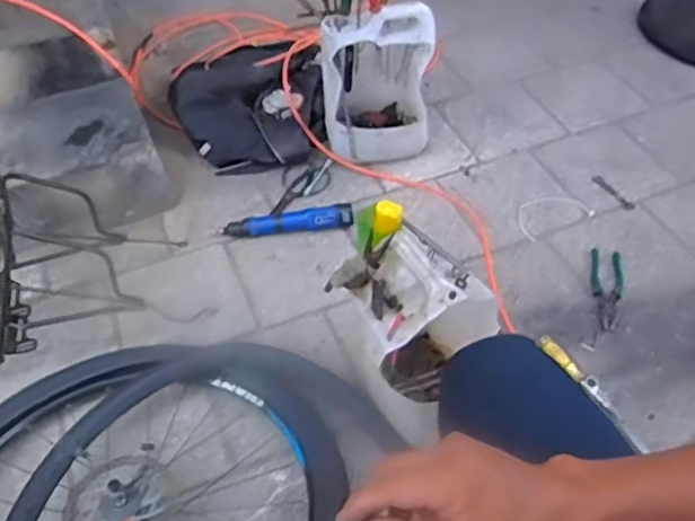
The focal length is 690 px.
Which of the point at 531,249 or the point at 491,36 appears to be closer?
the point at 531,249

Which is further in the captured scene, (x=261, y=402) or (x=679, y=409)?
(x=679, y=409)

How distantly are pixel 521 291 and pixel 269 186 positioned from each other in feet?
1.965

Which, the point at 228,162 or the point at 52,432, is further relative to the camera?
the point at 228,162

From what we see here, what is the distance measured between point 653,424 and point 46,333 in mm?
1119

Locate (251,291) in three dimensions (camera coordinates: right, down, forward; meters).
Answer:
(-0.192, 0.062, 1.362)

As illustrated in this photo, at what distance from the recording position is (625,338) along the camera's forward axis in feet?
4.646

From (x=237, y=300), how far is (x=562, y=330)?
66.1cm

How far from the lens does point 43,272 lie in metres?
1.344

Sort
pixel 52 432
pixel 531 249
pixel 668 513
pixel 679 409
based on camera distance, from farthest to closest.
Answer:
pixel 531 249
pixel 679 409
pixel 52 432
pixel 668 513

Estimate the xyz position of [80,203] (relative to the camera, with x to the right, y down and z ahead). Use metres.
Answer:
(-0.523, -0.112, 1.342)

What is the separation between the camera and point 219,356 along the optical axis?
1.163 meters

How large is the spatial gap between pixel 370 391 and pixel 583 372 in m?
0.427

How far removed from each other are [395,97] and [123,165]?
67.7 centimetres

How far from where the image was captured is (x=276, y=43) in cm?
195.5

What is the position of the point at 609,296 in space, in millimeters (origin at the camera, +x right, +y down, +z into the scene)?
(565, 77, 1477)

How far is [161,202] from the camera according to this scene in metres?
1.495

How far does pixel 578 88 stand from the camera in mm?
2051

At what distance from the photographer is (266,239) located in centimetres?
143.6

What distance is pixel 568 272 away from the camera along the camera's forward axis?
1.502 m

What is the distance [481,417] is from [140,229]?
89.9 centimetres

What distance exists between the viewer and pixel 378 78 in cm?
161.5

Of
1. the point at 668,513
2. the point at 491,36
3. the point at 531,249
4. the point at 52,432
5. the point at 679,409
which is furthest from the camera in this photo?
the point at 491,36
